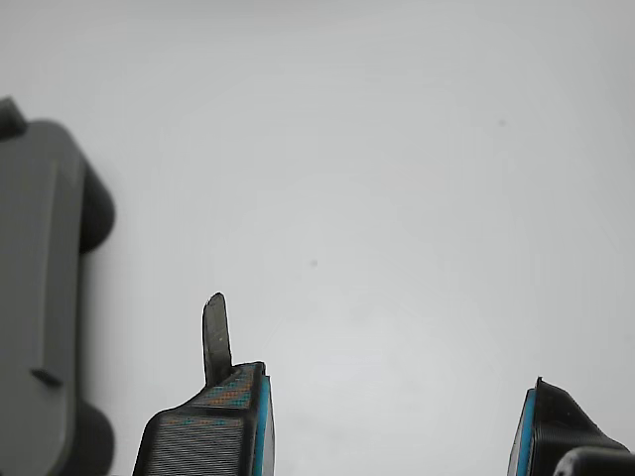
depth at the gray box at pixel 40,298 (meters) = 0.235
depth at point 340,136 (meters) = 0.337
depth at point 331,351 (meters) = 0.290
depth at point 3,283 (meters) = 0.259
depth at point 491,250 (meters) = 0.303
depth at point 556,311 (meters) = 0.288
